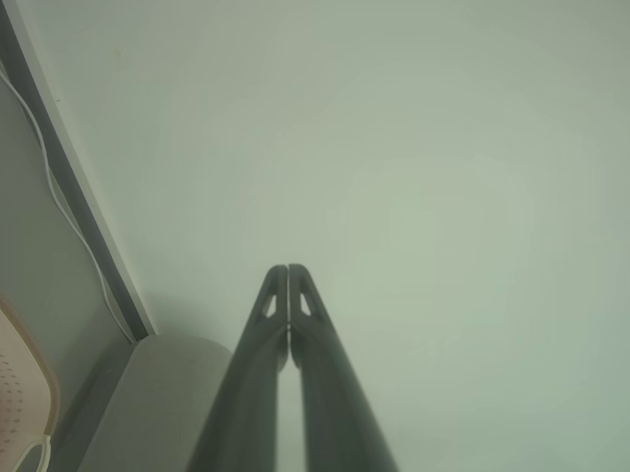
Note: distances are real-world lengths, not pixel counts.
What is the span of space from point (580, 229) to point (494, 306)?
9.89 inches

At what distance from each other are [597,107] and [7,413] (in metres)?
1.057

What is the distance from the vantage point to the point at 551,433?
3.658 feet

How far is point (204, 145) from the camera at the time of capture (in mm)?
615

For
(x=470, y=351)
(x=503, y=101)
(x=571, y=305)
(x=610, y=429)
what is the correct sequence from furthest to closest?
(x=610, y=429) → (x=470, y=351) → (x=571, y=305) → (x=503, y=101)

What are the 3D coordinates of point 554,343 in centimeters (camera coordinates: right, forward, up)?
(65.3, 87.8, -29.2)

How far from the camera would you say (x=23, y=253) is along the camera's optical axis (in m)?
0.540

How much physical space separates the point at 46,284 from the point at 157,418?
34.4cm

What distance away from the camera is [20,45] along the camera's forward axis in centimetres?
50.5

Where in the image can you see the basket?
[14,341]

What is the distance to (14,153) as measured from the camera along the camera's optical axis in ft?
1.753

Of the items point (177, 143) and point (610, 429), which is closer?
point (177, 143)

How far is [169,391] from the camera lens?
23.84 inches

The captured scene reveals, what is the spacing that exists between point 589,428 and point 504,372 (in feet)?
1.677

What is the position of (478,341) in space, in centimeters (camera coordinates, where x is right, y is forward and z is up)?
(44.5, 88.2, -28.7)

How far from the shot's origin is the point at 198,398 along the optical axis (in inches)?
23.50

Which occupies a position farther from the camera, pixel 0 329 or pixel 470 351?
pixel 470 351

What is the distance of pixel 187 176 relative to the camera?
2.119 ft
